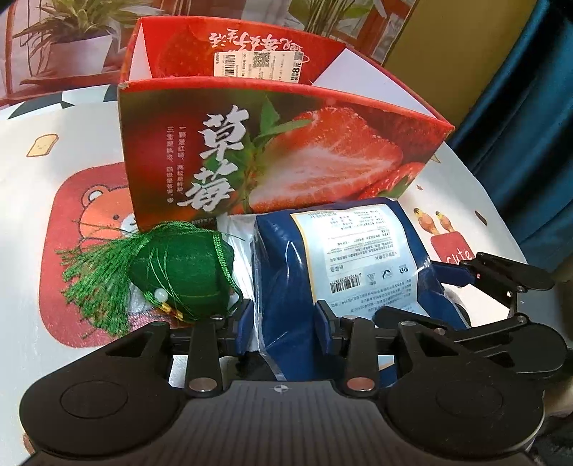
For point (76,96) and point (243,314), whose distance to the camera is larger?
A: point (76,96)
B: point (243,314)
A: point (76,96)
How much distance separates the camera from point (329,252)?
A: 22 centimeters
B: 15 centimeters
C: 46 centimeters
D: 32 centimeters
B: 15 centimeters
For this photo, is point (198,48) or point (214,294) closer to the camera?
A: point (198,48)
B: point (214,294)
B: point (214,294)
